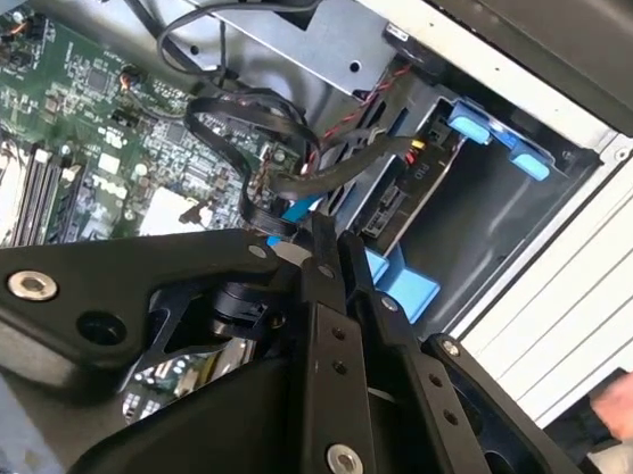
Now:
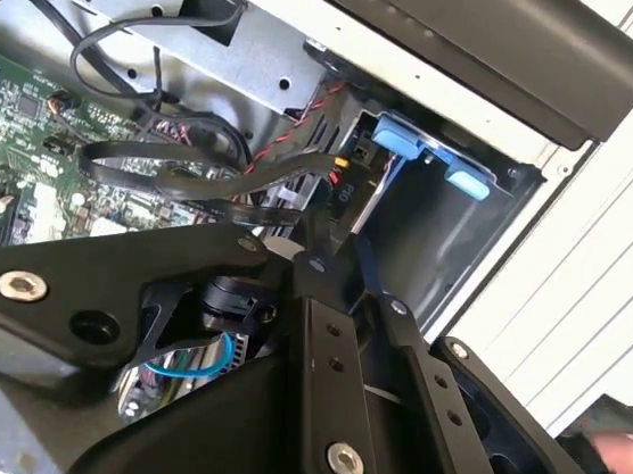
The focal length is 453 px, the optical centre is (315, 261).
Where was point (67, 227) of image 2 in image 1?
[128, 196]
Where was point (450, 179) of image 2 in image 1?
[514, 161]
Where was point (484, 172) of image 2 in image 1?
[545, 155]
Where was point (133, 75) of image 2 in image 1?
[195, 52]
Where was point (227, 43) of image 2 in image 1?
[304, 28]
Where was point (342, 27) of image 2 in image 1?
[434, 24]
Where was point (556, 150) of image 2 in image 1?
[615, 137]
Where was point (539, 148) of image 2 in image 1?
[599, 135]
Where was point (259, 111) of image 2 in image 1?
[312, 88]
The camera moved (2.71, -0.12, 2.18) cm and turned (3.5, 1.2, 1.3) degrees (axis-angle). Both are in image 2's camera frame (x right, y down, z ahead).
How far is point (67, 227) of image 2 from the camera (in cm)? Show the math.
Match in image 1: (128, 196)
Lens distortion: small
With the camera's turn undone = (128, 196) rotated by (-3.5, -1.2, -1.3) degrees = (117, 228)
Shift in x = 117 - 67 = 50 px
Pixels from centre = 117 - 315 = -198 px
Depth = (focal length · move right - pixels from centre · move ahead) / shift = (453 · 2.71 - (-198) · 2.18) / 50 = (1227.63 - (-431.64)) / 50 = 1659.27 / 50 = 33.2 cm
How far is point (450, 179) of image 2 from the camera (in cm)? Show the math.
Match in image 1: (514, 161)
Lens distortion: small
With the camera's turn undone = (514, 161) rotated by (-3.5, -1.2, -1.3) degrees = (499, 186)
Shift in x = 499 - 450 = 49 px
Pixels from centre = 499 - 315 = 184 px
Depth = (focal length · move right - pixels from centre · move ahead) / shift = (453 · 2.71 - 184 · 2.18) / 49 = (1227.63 - 401.12) / 49 = 826.51 / 49 = 16.9 cm
